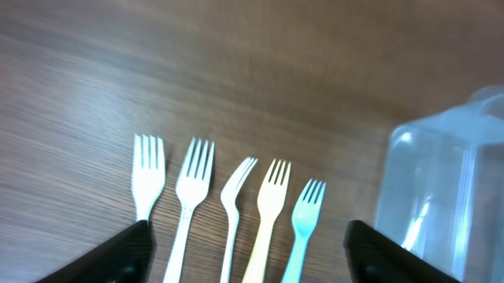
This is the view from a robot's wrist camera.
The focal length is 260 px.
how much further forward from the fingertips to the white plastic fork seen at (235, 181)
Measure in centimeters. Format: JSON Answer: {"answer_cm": 13.0}
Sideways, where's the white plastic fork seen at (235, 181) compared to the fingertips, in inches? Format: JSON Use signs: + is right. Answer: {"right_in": -0.6}
